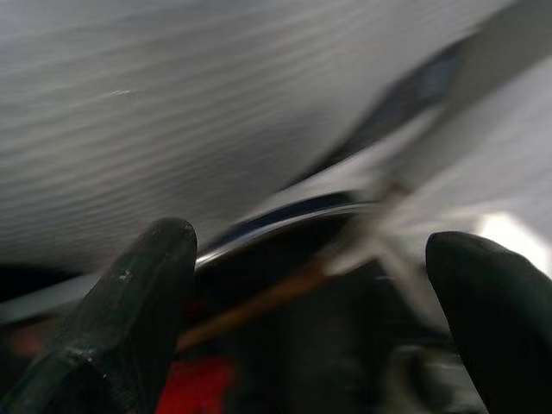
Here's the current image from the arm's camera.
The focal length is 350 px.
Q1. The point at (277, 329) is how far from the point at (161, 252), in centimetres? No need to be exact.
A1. 82 cm

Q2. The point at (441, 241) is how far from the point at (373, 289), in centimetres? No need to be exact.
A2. 79 cm

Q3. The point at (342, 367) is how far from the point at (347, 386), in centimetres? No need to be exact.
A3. 6 cm

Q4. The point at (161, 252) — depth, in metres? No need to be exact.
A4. 0.07 m

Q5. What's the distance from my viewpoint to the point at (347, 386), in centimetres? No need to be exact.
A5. 89 cm

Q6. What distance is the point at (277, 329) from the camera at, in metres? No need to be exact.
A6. 0.85 m

